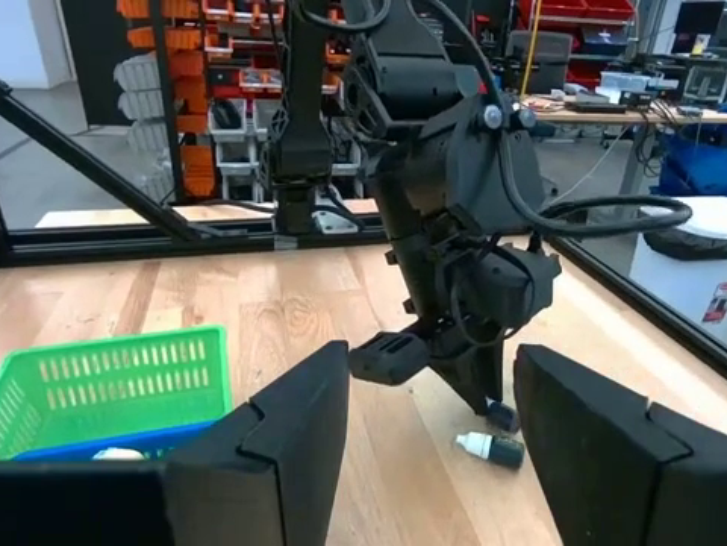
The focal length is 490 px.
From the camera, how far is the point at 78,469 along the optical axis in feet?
0.116

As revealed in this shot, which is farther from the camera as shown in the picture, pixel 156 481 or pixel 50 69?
pixel 50 69

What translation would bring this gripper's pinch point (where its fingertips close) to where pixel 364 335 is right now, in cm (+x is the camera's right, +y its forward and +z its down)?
(-1.4, 38.4, 4.4)

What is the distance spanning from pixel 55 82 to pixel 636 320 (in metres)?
6.131

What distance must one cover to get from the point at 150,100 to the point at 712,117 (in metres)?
2.877

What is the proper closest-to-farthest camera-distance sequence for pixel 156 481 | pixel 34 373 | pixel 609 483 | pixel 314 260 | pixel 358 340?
pixel 156 481 < pixel 609 483 < pixel 34 373 < pixel 358 340 < pixel 314 260

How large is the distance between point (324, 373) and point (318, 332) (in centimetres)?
41.4

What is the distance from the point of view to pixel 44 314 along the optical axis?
1.670 ft

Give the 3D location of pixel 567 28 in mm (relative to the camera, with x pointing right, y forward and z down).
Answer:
(1942, 4563, -2327)

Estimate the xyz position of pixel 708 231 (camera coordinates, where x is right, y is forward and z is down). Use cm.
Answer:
(105.6, 144.6, -12.8)

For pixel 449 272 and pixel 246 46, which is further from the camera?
pixel 246 46

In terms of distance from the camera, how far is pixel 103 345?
0.379m

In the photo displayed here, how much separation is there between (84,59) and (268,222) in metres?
4.155

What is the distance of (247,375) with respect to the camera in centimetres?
43.4

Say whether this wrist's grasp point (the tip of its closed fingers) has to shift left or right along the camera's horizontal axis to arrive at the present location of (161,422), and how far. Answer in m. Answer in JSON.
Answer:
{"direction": "left", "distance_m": 0.172}

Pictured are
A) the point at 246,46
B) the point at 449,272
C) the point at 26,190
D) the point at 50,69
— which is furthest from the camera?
the point at 50,69

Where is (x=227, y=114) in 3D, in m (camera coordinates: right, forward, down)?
(-0.594, 2.181, -0.697)

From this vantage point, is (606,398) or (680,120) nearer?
(606,398)

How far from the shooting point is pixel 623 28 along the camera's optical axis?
15.240ft

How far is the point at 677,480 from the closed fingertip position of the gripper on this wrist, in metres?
0.059

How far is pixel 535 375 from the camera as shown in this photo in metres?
0.091

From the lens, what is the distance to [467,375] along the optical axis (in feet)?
1.146

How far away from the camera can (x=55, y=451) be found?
0.926 feet

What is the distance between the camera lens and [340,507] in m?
0.320

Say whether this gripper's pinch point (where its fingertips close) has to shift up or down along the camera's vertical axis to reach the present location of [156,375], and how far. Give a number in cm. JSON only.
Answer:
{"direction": "down", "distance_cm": 6.3}

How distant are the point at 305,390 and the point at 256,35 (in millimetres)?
2251

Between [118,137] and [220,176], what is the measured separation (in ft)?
6.484
